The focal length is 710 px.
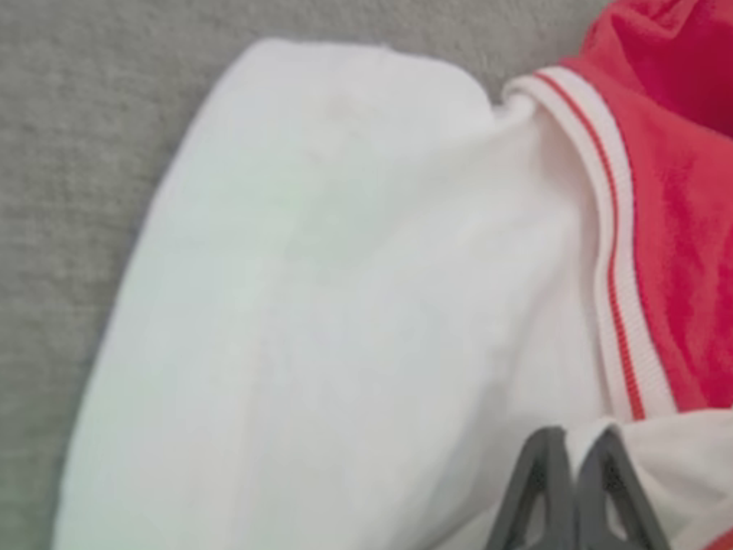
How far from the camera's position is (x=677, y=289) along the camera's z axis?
0.134m

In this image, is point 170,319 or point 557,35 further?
point 557,35

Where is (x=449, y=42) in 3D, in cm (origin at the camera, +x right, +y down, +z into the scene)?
(1.7, -4.8, 15.3)

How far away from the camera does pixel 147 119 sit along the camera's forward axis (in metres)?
0.115

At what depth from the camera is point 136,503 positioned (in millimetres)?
87

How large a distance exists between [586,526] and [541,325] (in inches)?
1.92

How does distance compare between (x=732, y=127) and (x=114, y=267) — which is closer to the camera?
(x=114, y=267)

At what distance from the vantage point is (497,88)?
15.1cm

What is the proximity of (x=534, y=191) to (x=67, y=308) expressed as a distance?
7.6 cm

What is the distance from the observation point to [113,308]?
99 mm

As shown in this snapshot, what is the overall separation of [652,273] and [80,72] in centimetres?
9.8

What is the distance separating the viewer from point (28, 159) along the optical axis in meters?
0.106

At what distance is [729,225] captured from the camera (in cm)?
13.7

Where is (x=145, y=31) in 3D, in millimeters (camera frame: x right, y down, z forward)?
(-32, -36, 123)

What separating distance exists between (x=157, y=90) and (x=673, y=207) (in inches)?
3.66

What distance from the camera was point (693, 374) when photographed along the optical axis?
5.02 inches

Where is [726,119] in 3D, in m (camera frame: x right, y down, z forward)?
(0.088, -0.041, 0.167)

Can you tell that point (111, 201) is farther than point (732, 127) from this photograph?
No

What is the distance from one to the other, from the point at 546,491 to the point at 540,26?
12.2 centimetres

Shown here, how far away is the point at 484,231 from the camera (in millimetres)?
123

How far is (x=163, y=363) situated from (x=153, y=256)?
0.57 inches
